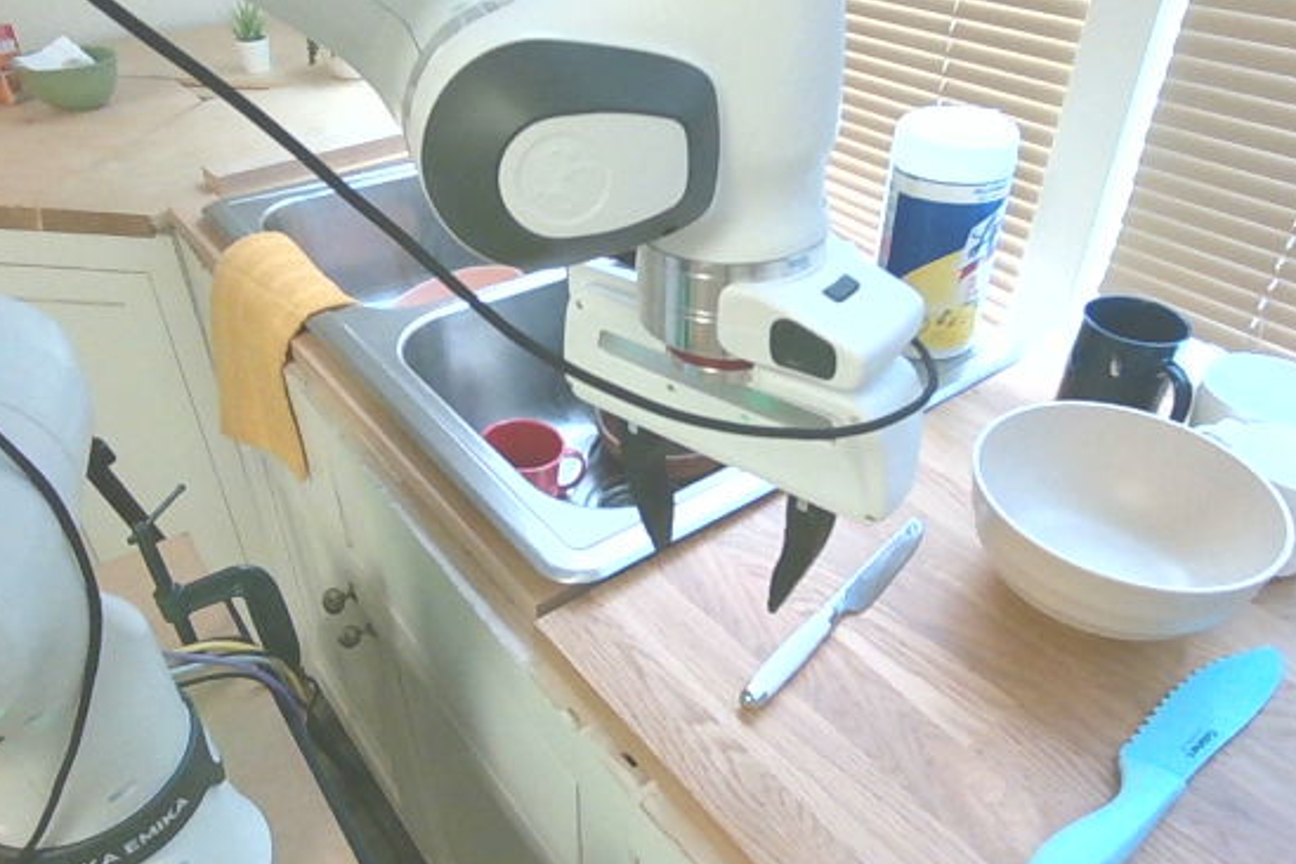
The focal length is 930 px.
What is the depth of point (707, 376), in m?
0.462
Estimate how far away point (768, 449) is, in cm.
45.4
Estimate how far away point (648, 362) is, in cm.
48.4
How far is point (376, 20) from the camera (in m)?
0.401
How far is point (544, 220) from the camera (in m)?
0.339
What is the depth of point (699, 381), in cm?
46.7
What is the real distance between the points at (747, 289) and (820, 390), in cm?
5.4
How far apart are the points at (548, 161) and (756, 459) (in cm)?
19.5
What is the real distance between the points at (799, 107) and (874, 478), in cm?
16.2
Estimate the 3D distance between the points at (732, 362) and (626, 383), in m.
0.085
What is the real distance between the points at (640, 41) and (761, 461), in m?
0.210
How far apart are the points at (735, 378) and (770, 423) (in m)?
0.028
